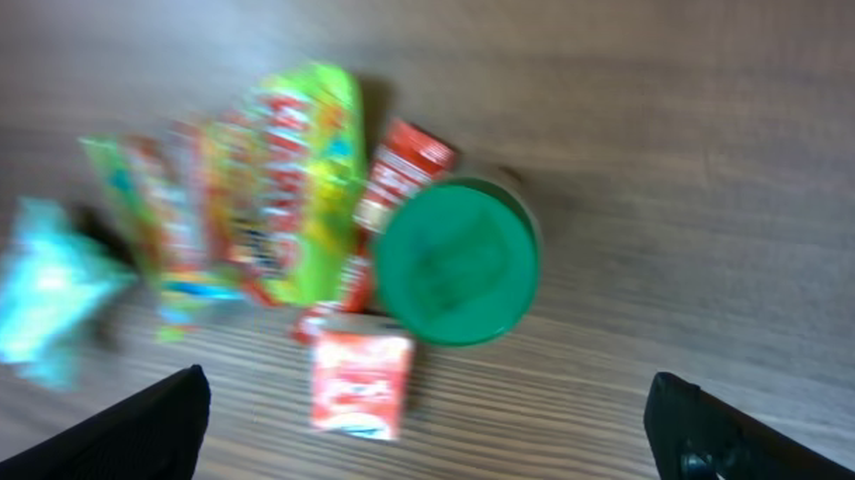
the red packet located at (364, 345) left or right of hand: left
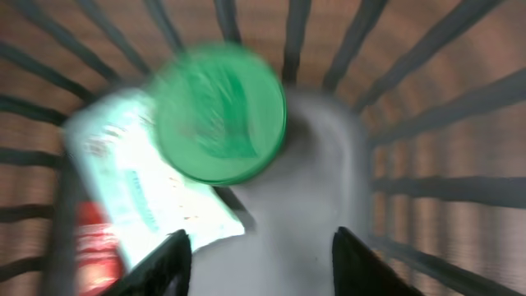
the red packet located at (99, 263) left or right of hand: left
